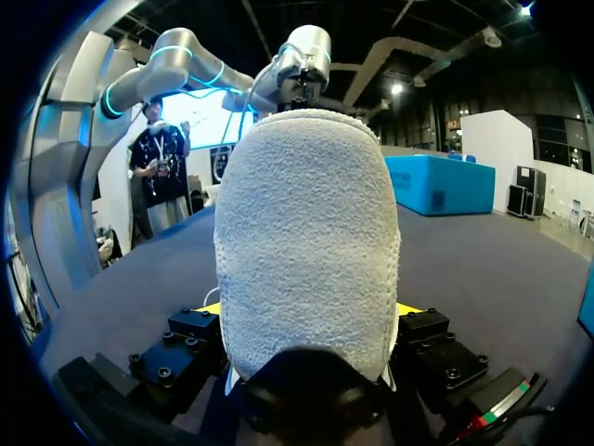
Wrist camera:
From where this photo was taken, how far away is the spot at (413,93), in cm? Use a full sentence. Relative to the camera, the spot at (413,93) sits at a depth of 469.3 centimetres.
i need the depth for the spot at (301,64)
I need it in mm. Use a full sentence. The spot at (301,64) lies at roughly 231 millimetres from the camera.
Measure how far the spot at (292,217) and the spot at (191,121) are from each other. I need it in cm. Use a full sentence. The spot at (292,217) and the spot at (191,121) are 213.3 centimetres apart.
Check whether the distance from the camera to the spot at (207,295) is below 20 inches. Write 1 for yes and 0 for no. 1
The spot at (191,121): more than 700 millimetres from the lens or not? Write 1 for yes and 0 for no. 1
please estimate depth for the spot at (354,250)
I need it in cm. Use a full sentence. The z-distance from the camera to the spot at (354,250) is 5.2 centimetres.
